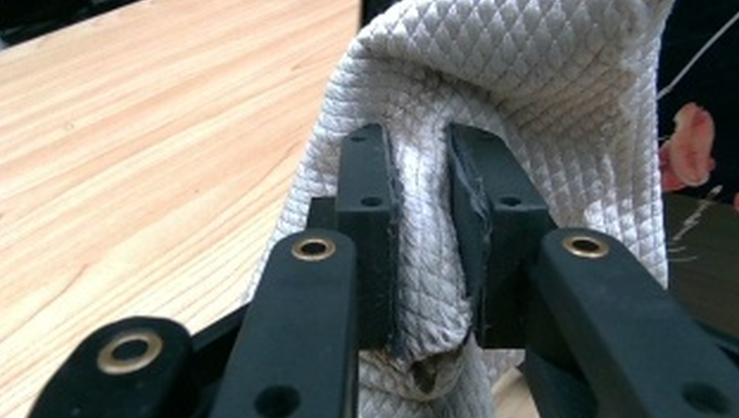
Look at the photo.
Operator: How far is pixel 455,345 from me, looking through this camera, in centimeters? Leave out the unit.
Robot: 9
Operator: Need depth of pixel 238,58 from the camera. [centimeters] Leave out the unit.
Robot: 33
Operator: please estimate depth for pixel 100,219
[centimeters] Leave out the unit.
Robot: 24
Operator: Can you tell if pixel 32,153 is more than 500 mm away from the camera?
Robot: no
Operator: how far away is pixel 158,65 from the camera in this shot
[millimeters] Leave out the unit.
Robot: 333
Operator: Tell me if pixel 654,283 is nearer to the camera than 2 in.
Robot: no
